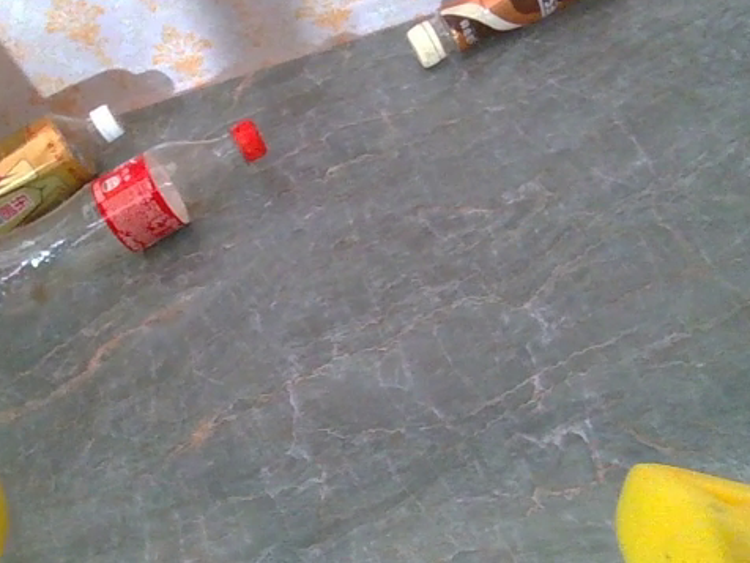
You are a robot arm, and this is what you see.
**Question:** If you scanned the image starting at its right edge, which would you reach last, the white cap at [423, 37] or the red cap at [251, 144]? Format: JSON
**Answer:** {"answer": "the red cap"}

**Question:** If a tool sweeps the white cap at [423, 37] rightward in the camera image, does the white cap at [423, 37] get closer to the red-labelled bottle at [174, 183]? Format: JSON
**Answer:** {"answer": "no"}

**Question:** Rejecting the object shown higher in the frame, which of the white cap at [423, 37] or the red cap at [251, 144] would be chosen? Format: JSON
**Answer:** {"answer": "the red cap"}

